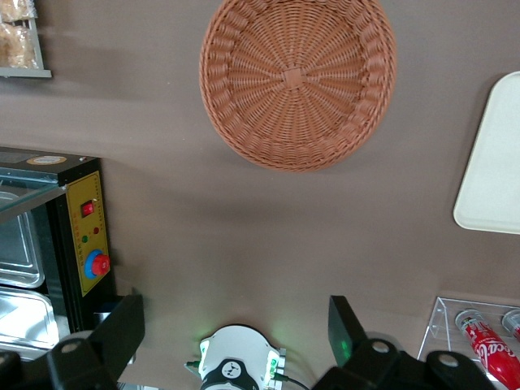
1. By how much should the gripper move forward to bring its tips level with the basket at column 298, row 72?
around 38.7 centimeters
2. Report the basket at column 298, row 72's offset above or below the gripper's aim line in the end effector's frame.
19.8 centimeters up
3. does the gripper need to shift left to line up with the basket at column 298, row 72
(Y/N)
N
